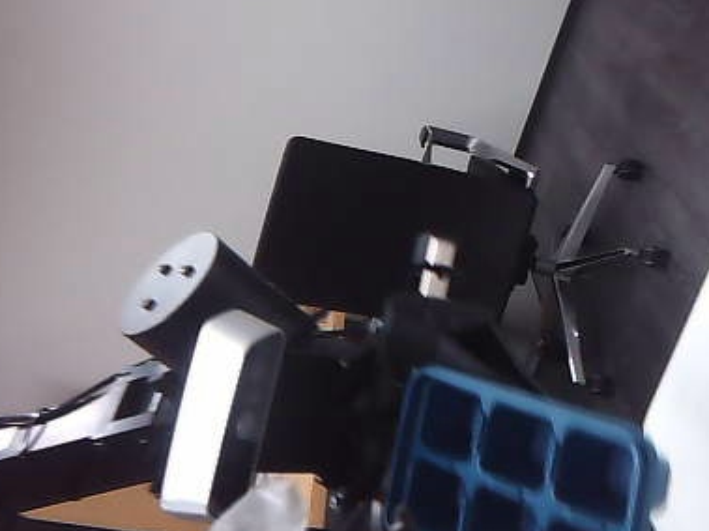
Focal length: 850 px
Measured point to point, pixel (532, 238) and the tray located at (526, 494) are 7 feet apart.
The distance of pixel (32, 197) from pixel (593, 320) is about 8 feet.
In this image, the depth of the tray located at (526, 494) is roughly 1 foot.
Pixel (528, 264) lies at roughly 8 feet from the camera.
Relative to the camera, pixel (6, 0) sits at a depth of 11 feet.
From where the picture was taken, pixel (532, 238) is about 8 feet away.
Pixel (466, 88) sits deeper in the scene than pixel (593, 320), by 4 feet.
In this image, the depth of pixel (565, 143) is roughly 10 feet.
